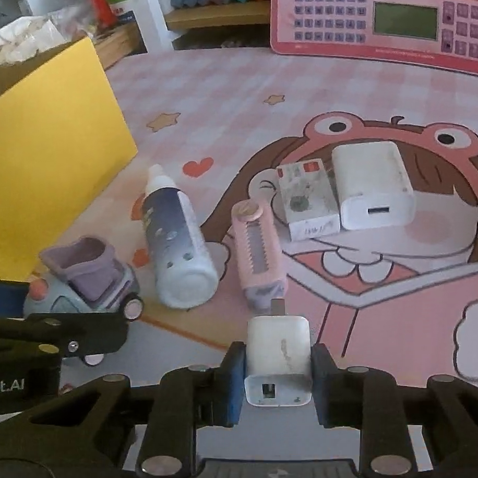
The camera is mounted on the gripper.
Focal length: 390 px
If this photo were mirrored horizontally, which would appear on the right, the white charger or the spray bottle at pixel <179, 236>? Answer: the spray bottle
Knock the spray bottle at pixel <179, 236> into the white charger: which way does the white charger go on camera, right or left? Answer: right
